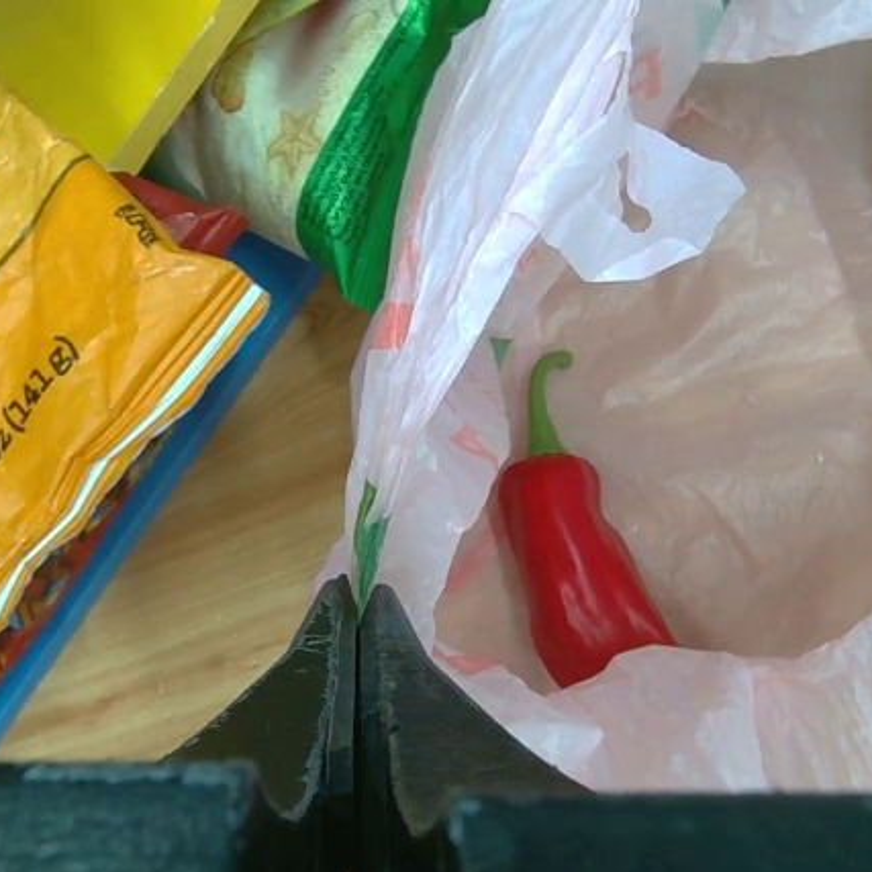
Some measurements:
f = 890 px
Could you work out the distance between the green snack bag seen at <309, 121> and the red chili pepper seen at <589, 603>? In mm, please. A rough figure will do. 182 mm
